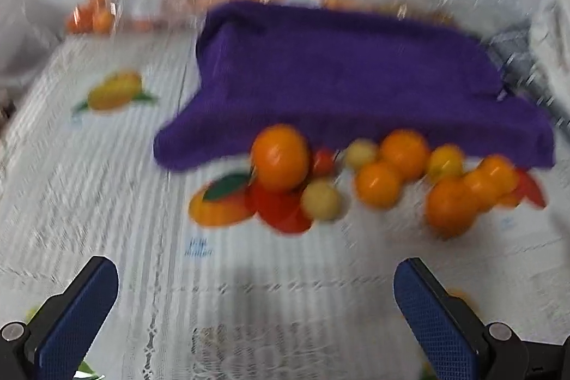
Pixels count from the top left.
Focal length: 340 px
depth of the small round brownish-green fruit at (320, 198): 206 millimeters
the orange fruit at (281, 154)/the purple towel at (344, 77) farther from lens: the purple towel
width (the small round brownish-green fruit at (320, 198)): 28 millimeters
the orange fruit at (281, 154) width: 37 millimeters
